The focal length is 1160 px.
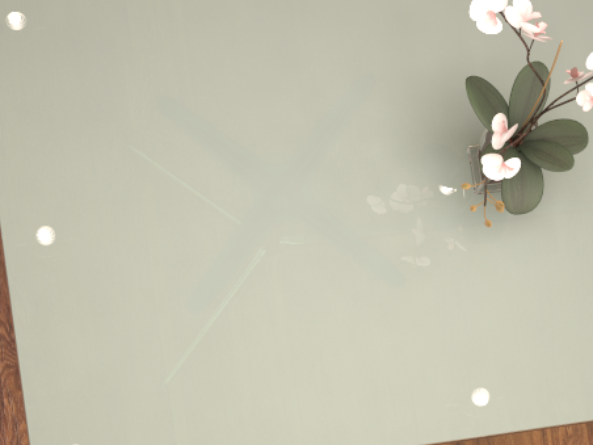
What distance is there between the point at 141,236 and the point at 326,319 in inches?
13.4

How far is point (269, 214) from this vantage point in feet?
6.58

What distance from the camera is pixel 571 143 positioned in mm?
1893

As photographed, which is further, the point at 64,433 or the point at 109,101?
the point at 109,101

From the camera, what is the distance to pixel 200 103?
2.04m

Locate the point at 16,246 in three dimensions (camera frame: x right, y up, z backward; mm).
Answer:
(-467, -41, -1959)

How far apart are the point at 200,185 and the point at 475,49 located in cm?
54

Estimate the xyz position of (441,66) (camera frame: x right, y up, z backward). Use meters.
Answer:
(0.25, 0.27, -2.09)

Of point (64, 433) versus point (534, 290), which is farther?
point (534, 290)

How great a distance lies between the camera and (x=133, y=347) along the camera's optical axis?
1933 millimetres

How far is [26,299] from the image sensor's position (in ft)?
6.36

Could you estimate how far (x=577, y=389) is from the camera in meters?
1.98

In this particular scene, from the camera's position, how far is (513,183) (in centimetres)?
190

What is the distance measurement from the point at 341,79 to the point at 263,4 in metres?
0.19

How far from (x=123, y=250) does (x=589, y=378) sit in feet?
2.71

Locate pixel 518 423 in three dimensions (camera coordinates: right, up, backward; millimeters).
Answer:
(381, -341, -1954)

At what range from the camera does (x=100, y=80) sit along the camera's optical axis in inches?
80.2

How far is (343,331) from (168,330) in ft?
0.97

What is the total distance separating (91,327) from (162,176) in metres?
0.28

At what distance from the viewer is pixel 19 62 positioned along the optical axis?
203 centimetres

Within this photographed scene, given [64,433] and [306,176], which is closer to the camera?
[64,433]
